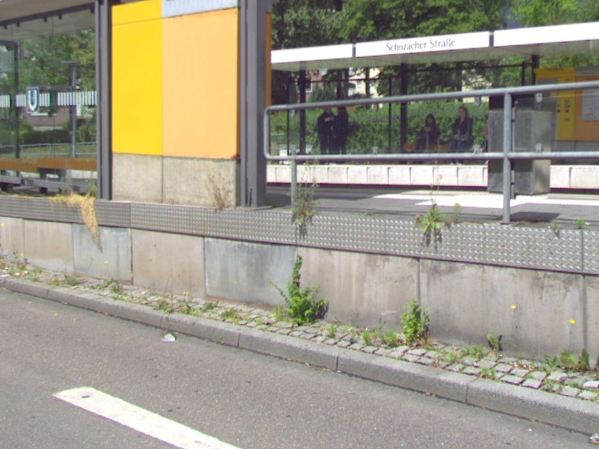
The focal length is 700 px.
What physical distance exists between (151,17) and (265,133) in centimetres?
198

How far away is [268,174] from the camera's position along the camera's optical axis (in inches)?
249

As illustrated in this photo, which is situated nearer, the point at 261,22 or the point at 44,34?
the point at 261,22

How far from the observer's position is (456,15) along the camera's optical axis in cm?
3460

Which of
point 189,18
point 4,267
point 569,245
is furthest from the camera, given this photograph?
point 4,267

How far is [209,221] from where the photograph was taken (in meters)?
6.55

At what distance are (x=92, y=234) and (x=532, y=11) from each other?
190ft

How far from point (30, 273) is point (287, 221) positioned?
4.17 meters

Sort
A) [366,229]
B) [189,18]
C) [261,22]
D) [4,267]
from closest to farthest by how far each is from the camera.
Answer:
[366,229], [261,22], [189,18], [4,267]

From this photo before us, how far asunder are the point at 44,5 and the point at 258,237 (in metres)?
5.31

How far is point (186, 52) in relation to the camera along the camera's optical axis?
22.0 ft

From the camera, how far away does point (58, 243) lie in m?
8.59

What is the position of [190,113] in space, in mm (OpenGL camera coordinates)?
(-1042, 1034, -6696)

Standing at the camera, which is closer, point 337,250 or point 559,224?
point 559,224

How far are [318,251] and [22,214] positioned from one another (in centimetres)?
495

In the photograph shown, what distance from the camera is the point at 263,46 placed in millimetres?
6138

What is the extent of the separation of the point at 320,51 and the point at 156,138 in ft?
35.1

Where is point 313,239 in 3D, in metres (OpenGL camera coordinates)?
(0.12, -0.11, -5.74)

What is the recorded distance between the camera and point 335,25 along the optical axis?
116ft

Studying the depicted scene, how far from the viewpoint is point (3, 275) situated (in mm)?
8713

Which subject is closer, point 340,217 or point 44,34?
point 340,217

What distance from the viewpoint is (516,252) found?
4.55 m

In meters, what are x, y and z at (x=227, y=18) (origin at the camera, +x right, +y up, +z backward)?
(-0.65, 1.82, -6.26)
